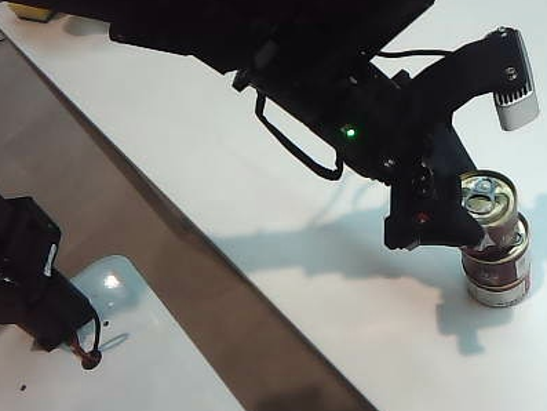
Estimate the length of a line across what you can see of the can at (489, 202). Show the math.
Physical size ≈ 5.4 cm
Opposite edges: (486, 172), (494, 246)
Size in pixels = √((494 − 486)² + (246 − 172)²) = 74 px
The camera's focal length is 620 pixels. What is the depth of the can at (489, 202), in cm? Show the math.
Distance = focal length × physical size / size in pixels = 620 × 5.4 / 74 = 45.2 cm
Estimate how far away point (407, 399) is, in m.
0.50
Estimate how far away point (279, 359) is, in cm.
145.7
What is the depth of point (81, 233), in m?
1.88
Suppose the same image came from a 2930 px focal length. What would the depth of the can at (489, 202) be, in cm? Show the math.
Distance = focal length × physical size / size in pixels = 2930 × 5.4 / 74 = 213.8 cm
